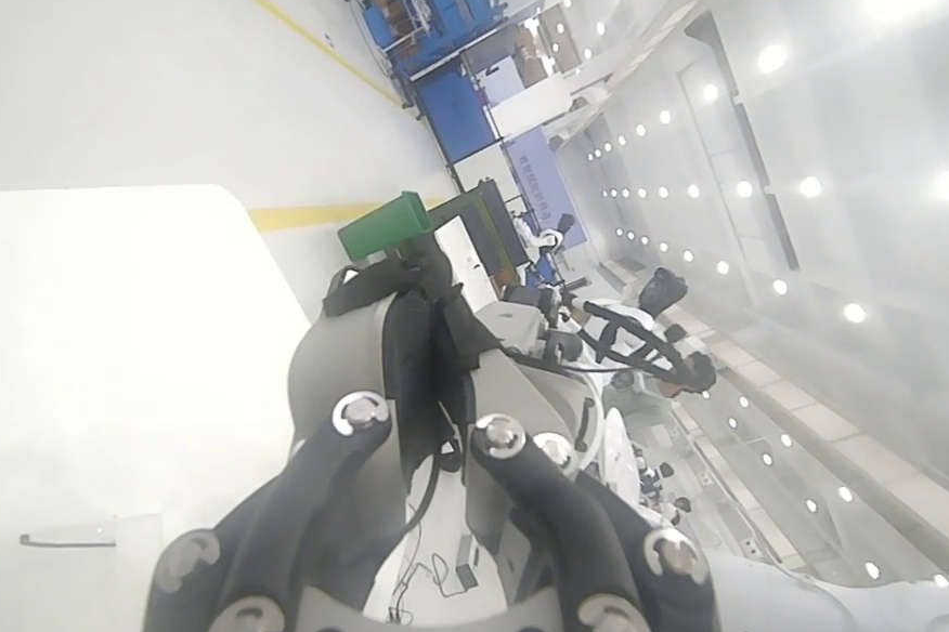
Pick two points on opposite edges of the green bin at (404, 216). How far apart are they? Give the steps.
True span ≈ 50.7 cm
Edge pixels: (343, 244), (425, 208)
Apparent span = √((425 − 343)² + (244 − 208)²) = 90 px
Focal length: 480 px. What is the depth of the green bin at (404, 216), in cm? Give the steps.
Distance from the camera = focal length × true span ÷ apparent span = 480 × 50.7 ÷ 90 = 270.4 cm
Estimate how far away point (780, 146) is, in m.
5.252
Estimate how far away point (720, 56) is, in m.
5.704
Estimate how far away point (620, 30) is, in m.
6.497
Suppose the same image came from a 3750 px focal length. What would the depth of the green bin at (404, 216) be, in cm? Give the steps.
Distance from the camera = focal length × true span ÷ apparent span = 3750 × 50.7 ÷ 90 = 2112.5 cm
